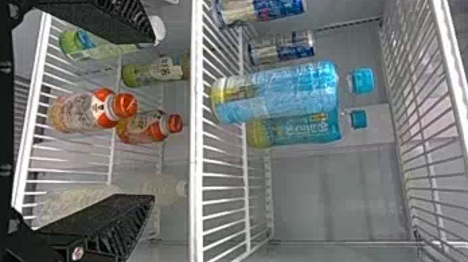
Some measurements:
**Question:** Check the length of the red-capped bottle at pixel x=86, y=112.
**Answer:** 14.4 centimetres.

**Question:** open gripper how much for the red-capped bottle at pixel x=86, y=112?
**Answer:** 5.6 centimetres.

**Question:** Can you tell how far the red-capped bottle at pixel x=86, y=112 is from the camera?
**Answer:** 44.0 centimetres.

